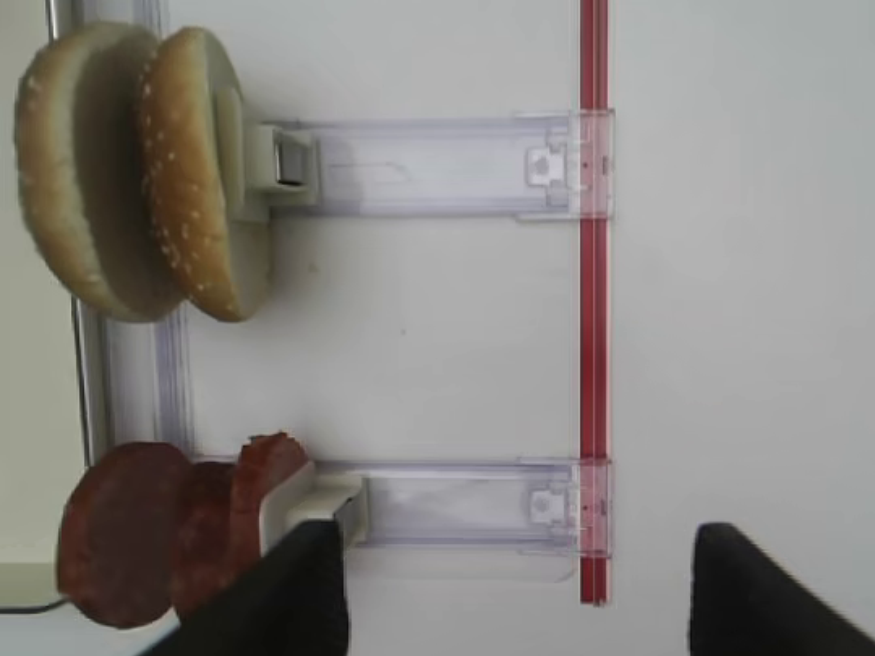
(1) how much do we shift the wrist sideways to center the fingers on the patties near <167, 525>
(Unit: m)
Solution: left: 0.12 meters
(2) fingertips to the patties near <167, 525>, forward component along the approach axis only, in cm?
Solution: roughly 13 centimeters
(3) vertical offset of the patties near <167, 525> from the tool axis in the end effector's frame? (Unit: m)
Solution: down: 0.07 meters
